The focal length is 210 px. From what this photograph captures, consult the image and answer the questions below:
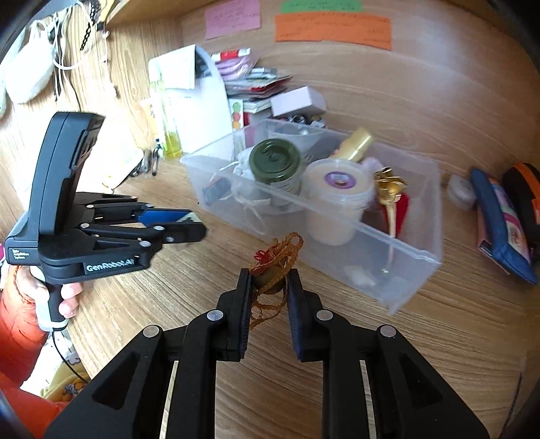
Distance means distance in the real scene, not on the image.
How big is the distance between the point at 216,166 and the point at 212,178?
2.81 inches

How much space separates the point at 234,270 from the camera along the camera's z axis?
0.634 ft

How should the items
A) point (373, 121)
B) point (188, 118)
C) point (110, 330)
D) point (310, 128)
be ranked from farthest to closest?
point (188, 118) → point (373, 121) → point (310, 128) → point (110, 330)

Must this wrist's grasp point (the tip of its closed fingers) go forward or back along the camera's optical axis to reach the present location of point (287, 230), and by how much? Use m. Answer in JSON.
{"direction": "forward", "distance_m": 0.046}

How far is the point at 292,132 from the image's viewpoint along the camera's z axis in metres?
0.29

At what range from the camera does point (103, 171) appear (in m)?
0.33

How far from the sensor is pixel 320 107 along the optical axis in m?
0.30

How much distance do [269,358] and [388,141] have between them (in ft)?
1.20

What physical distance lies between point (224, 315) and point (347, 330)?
4.7 cm

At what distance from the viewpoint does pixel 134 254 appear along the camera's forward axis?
10.9cm

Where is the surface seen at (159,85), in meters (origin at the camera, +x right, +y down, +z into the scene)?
(-0.204, -0.264, 0.291)

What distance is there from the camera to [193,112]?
332 millimetres

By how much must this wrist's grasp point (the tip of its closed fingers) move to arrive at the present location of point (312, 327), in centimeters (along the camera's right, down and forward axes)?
(1.7, 0.3, -5.6)

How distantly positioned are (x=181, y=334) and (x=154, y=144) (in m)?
0.49

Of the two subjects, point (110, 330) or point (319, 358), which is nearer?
point (319, 358)

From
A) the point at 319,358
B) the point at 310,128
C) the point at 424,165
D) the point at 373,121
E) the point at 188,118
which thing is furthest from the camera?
the point at 188,118

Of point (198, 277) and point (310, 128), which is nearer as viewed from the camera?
point (198, 277)

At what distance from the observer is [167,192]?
300 millimetres

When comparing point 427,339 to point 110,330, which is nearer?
point 427,339

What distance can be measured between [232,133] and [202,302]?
0.691 feet

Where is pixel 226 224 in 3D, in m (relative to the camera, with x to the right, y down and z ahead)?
(-0.047, -0.001, 0.241)

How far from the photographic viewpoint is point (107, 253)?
0.313 ft

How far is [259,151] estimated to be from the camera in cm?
16.2

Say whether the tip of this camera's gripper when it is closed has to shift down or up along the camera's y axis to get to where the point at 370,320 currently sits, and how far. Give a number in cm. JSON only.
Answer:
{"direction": "down", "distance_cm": 4.3}

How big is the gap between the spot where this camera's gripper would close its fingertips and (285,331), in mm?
52

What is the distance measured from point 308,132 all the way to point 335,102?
0.12m

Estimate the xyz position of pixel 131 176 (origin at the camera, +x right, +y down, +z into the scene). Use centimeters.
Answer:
(-27.6, -10.0, 35.3)
